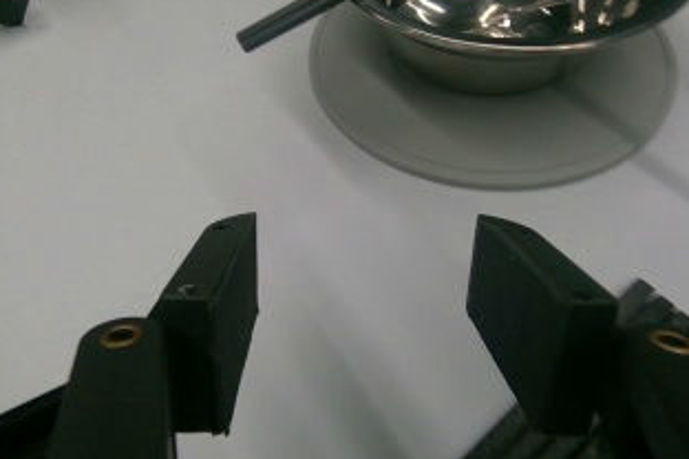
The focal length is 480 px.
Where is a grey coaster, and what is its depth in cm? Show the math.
Position in the image: (533, 140)
Edge pixels: (314, 87), (664, 118)
Apparent size = √((664 - 314)² + (118 - 87)²) = 351 px
Real size ≈ 14.3 cm
Distance from the camera = focal length · real size / apparent size = 480 · 14.3 / 351 = 19.6 cm
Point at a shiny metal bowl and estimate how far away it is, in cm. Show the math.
Position in the image: (491, 49)
Edge pixels: (376, 20), (661, 20)
Apparent size = 661 - 376 = 285 px
Real size ≈ 8.9 cm
Distance from the camera = focal length · real size / apparent size = 480 · 8.9 / 285 = 15.0 cm
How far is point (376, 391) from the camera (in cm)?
14.7
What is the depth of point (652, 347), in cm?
6.3
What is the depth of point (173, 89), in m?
0.229
